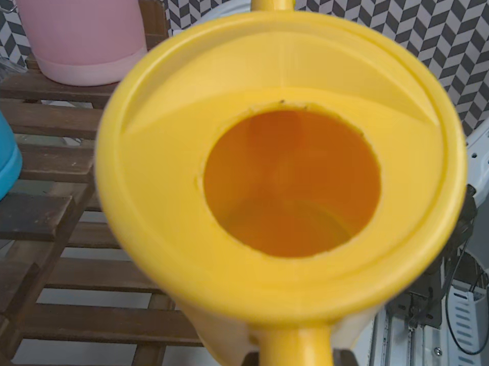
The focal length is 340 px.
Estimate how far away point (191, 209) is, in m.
0.068
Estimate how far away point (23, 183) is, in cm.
19.1
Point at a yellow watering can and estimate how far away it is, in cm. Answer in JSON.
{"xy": [277, 117], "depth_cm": 8.9}
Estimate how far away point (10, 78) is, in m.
0.263
